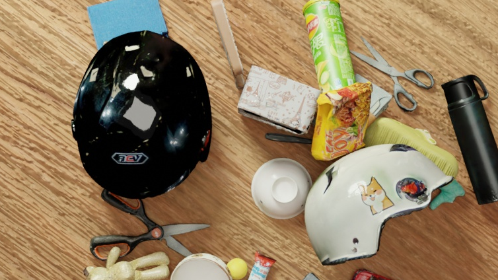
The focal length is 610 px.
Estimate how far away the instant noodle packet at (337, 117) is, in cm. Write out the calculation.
Edges: (345, 86), (336, 158)
True span parallel to the image plane ≈ 12.3 cm
Apparent span = √((345 − 336)² + (158 − 86)²) = 73 px
Depth = focal length × true span / apparent span = 610 × 12.3 / 73 = 102.8 cm
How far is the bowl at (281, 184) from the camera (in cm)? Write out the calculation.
Edges: (281, 157), (281, 219)
True span parallel to the image plane ≈ 11.6 cm
Apparent span = 219 − 157 = 62 px
Depth = focal length × true span / apparent span = 610 × 11.6 / 62 = 114.1 cm
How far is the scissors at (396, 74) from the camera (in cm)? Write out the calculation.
Edges: (360, 37), (432, 87)
True span parallel to the image plane ≈ 16.9 cm
Apparent span = √((432 − 360)² + (87 − 37)²) = 88 px
Depth = focal length × true span / apparent span = 610 × 16.9 / 88 = 117.1 cm
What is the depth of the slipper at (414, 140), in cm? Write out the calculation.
Edges: (367, 128), (457, 160)
True span parallel to the image plane ≈ 18.2 cm
Apparent span = √((457 − 367)² + (160 − 128)²) = 96 px
Depth = focal length × true span / apparent span = 610 × 18.2 / 96 = 115.6 cm
